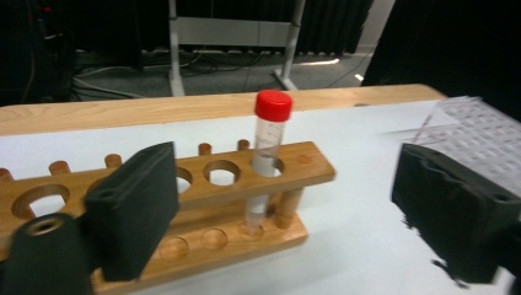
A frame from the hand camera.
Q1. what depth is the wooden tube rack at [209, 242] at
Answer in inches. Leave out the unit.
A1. 8.0

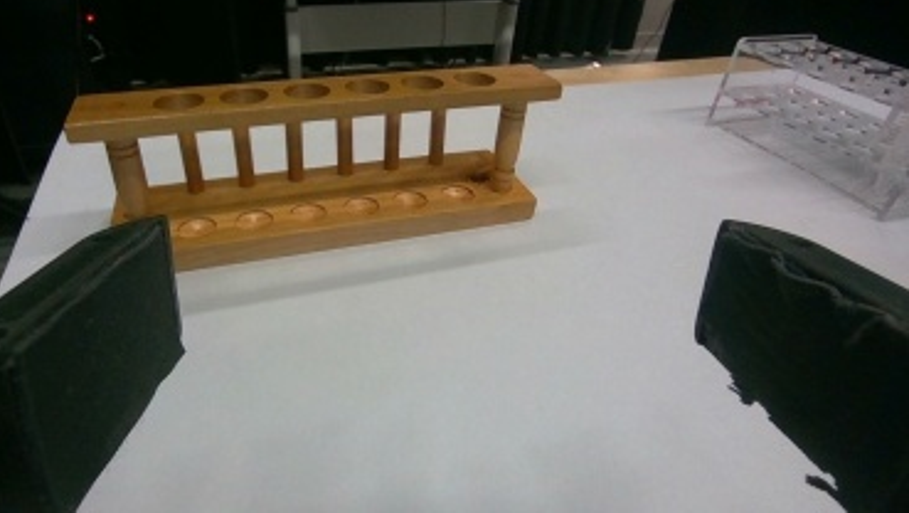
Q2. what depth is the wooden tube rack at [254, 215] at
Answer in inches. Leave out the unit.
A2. 11.7

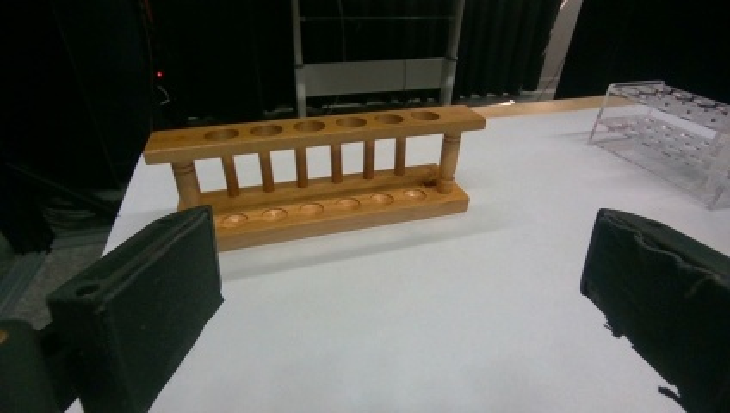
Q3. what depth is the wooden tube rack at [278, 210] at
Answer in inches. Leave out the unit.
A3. 11.9

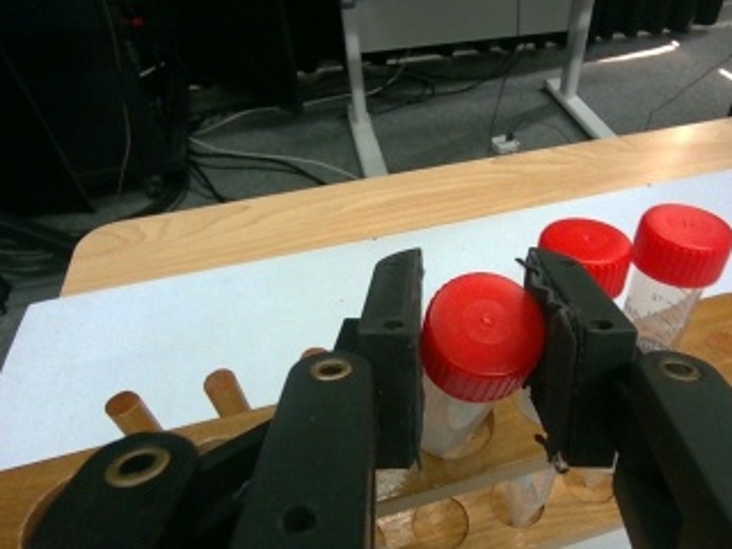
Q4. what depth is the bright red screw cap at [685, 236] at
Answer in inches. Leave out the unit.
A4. 4.4

